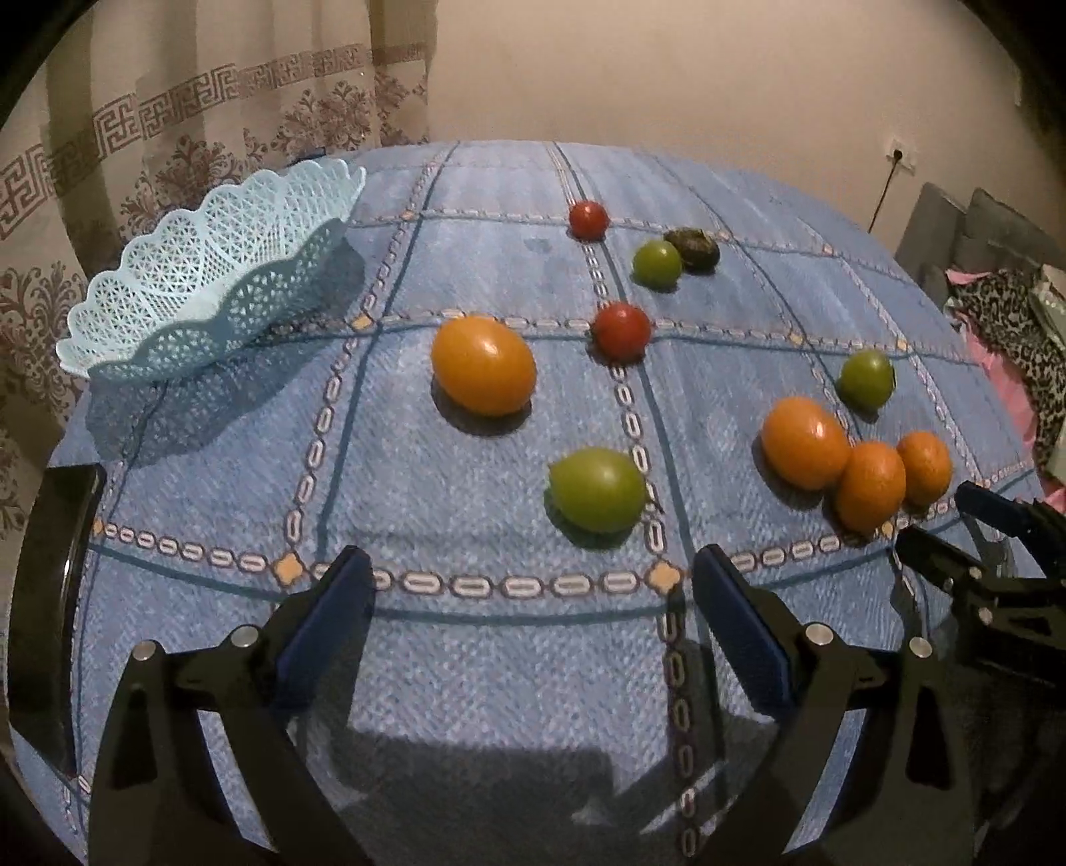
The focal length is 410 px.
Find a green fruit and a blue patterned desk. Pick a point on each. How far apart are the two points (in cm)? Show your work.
Green fruit: pixel (598, 489), depth ≈ 12.1 cm
Blue patterned desk: pixel (467, 667), depth ≈ 10.6 cm
Difference in the image plane ≈ 6.5 cm
Depth difference = 12.1 − 10.6 = 1.5 cm
Distance = √(difference in the image plane² + depth difference²) = √(6.5² + 1.5²) = 6.7 cm
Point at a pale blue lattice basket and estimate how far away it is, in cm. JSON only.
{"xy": [214, 266], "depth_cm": 21.6}
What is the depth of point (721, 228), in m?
0.289
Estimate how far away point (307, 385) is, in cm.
16.2
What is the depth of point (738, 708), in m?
0.098
